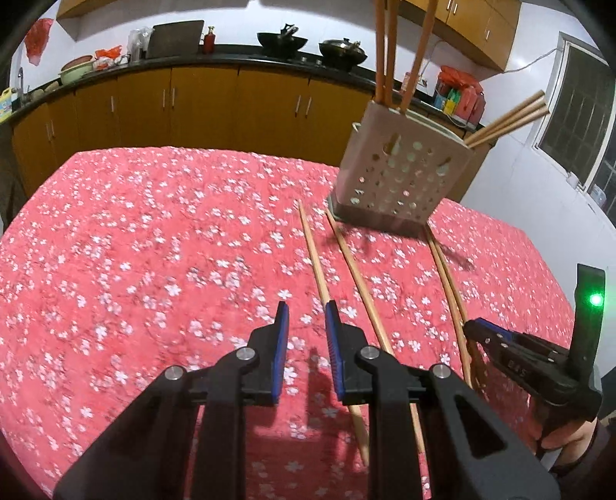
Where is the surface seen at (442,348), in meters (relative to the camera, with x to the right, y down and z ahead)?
(0.125, 0.090, 0.180)

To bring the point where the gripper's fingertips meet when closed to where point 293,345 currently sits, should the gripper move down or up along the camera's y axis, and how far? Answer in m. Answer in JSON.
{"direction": "down", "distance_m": 0.032}

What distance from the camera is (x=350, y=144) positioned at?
0.763 ft

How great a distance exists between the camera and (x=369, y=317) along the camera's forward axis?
0.188 m

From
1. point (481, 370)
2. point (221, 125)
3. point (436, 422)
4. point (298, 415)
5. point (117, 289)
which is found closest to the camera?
point (436, 422)

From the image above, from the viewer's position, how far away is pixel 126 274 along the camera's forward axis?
15.4 cm

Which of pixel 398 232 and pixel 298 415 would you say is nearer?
pixel 298 415

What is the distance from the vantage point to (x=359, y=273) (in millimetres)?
215

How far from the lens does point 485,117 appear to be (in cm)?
133.1

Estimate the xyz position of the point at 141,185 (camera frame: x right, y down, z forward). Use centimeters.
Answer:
(-20.6, -8.2, 23.4)

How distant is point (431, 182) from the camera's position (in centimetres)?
22.9

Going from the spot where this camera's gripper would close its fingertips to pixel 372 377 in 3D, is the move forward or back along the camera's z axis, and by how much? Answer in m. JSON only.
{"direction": "back", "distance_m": 0.060}

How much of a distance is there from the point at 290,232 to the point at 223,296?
99 mm

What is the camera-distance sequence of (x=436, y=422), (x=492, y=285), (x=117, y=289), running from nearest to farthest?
(x=436, y=422) → (x=117, y=289) → (x=492, y=285)

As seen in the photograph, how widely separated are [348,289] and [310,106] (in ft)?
3.986

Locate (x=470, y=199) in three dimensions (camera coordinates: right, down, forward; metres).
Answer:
(1.390, -0.442, 1.629)

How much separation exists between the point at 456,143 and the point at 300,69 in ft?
3.700

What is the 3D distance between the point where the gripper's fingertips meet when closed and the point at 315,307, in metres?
0.055

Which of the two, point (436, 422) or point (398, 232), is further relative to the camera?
point (398, 232)

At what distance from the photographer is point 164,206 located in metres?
0.220

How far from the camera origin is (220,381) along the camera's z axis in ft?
0.206

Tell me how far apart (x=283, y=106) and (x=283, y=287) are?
47.48 inches

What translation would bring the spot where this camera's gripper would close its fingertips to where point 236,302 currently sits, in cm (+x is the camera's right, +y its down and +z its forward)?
(-5.3, 0.4, 3.9)

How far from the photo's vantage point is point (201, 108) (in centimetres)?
100.6

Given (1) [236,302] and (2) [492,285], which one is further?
(2) [492,285]

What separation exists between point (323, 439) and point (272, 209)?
22.4cm

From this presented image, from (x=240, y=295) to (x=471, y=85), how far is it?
2.146 meters
